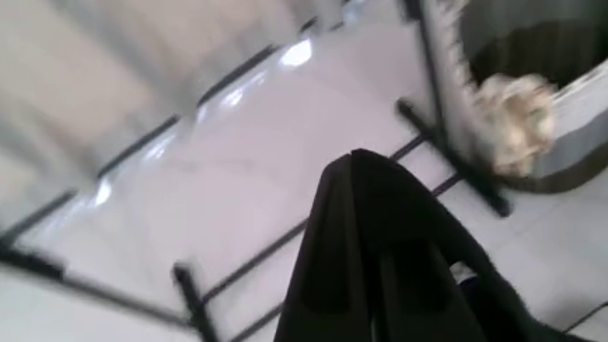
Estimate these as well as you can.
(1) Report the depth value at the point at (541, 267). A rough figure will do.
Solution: 90 centimetres
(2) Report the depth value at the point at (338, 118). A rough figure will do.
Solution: 128 centimetres
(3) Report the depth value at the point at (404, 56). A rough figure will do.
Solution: 130 centimetres
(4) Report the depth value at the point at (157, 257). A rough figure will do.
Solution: 126 centimetres
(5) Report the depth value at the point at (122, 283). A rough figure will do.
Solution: 126 centimetres
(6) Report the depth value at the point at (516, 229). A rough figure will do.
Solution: 95 centimetres
